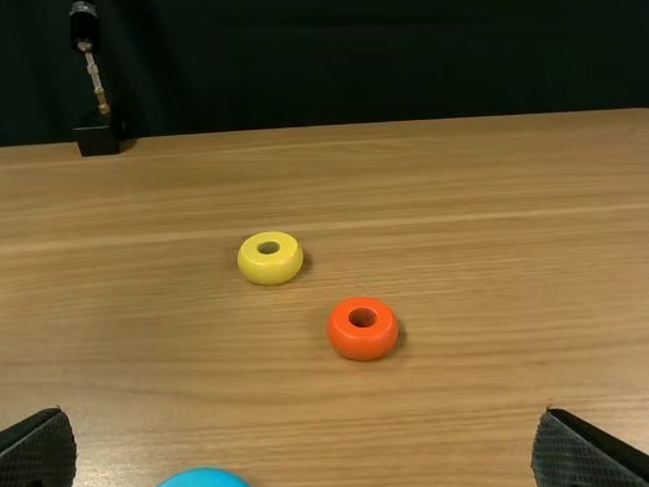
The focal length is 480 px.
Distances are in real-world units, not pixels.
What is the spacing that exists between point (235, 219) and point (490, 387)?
257 mm

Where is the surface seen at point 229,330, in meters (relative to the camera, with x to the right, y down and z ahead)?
(-0.064, 0.058, 0.316)

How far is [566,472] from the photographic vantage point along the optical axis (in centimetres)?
8.3

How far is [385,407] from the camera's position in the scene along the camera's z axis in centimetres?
26.5

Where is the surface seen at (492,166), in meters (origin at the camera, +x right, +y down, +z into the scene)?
(0.172, -0.079, 0.504)

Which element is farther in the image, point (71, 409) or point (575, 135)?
point (575, 135)

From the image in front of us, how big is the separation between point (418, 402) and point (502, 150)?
35.6 cm

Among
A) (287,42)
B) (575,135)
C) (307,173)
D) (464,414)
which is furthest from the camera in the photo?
(287,42)

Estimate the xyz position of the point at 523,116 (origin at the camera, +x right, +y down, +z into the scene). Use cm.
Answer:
(24.7, -15.7, 61.2)

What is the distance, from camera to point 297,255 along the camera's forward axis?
0.355 metres

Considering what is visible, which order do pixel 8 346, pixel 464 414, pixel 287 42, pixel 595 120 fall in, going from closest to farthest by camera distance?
pixel 464 414, pixel 8 346, pixel 595 120, pixel 287 42

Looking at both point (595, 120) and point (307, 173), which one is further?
point (595, 120)

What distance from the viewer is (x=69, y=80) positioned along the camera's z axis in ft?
2.196

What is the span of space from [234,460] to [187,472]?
0.032 m

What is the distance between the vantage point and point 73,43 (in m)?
0.538

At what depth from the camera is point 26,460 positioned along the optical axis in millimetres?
76

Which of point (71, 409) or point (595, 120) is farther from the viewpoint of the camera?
point (595, 120)

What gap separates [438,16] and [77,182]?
0.498m

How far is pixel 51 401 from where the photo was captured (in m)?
0.271

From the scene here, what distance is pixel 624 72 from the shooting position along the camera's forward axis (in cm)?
69.1

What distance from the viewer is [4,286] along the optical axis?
36.1 centimetres

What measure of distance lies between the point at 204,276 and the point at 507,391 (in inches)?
8.83

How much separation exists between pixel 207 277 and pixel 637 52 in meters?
0.669
